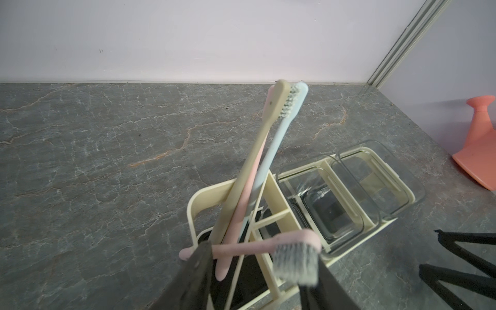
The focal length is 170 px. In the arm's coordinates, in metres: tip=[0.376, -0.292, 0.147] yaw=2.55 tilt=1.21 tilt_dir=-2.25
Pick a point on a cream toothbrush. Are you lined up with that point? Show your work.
Cream toothbrush: pixel (276, 107)
Spot straight below the gripper: (224, 285)
Offset right in the image ≈ 0.007 m
Offset up in the image ≈ 0.065 m
Image right, in the arm's axes = (cos(yaw), sin(yaw)) = (cos(2.55), sin(2.55)) = (-0.830, 0.558)
Image up, in the arm's axes = (-sin(yaw), cos(yaw)) = (-0.558, -0.830)
Move = offset right · image right + offset up · image up = 0.007 · (-0.830, 0.558) + 0.065 · (-0.558, -0.830) = (-0.042, -0.050) m
Target = tip + move = (0.376, -0.292) + (-0.042, -0.050) = (0.334, -0.342) m
Length of the move = √((-0.042)² + (-0.050)²) = 0.065 m
Lined up (within 0.02 m)? 0.065 ≥ 0.02, so no
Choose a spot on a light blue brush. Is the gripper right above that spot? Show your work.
Light blue brush: pixel (298, 92)
Spot straight below the gripper: (224, 285)
Offset right in the image ≈ 0.020 m
Offset up in the image ≈ 0.071 m
Image right, in the arm's axes = (cos(yaw), sin(yaw)) = (cos(2.55), sin(2.55)) = (-0.830, 0.558)
Image up, in the arm's axes = (-sin(yaw), cos(yaw)) = (-0.558, -0.830)
Move = offset right · image right + offset up · image up = 0.020 · (-0.830, 0.558) + 0.071 · (-0.558, -0.830) = (-0.056, -0.048) m
Target = tip + move = (0.376, -0.292) + (-0.056, -0.048) = (0.320, -0.340) m
Length of the move = √((-0.056)² + (-0.048)²) = 0.074 m
Lined up (within 0.02 m)? 0.074 ≥ 0.02, so no
